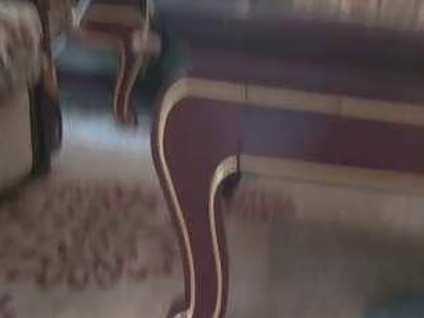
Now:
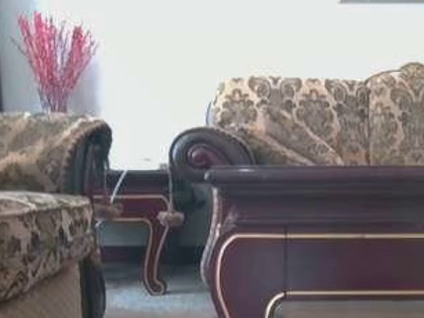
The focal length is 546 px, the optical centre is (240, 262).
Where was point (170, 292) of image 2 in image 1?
[140, 125]
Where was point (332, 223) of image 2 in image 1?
[304, 86]
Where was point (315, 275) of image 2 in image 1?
[276, 147]
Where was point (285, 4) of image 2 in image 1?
out of view
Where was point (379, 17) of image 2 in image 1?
out of view
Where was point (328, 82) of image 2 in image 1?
out of view
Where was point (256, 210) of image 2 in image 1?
[213, 59]
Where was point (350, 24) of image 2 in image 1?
out of view
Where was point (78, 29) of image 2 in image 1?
out of view
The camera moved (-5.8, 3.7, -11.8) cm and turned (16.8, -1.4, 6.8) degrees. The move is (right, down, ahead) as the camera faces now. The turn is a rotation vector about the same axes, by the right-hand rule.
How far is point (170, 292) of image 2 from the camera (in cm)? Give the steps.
Match in image 1: (140, 125)
Lens distortion: small
Without the rotation = (140, 125) rotated by (-16.8, 1.4, -6.8) degrees = (151, 299)
Disparity in x = 151 - 170 = -19 px
Pixels from centre = 151 - 240 = -89 px
Depth = (focal length * move right - pixels from centre * move ahead) / disparity = (546 * (-5.8) - (-89) * (-11.8)) / (-19) = (-3166.8 - 1050.2) / (-19) = -4217 / (-19) = 221.9 cm
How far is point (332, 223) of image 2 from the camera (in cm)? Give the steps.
Match in image 1: (304, 86)
Lens distortion: small
Without the rotation = (304, 86) rotated by (-16.8, 1.4, -6.8) degrees = (303, 245)
Disparity in x = 303 - 332 = -29 px
Pixels from centre = 303 - 240 = 63 px
Depth = (focal length * move right - pixels from centre * move ahead) / disparity = (546 * (-5.8) - 63 * (-11.8)) / (-29) = (-3166.8 - (-743.4)) / (-29) = -2423.4 / (-29) = 83.6 cm
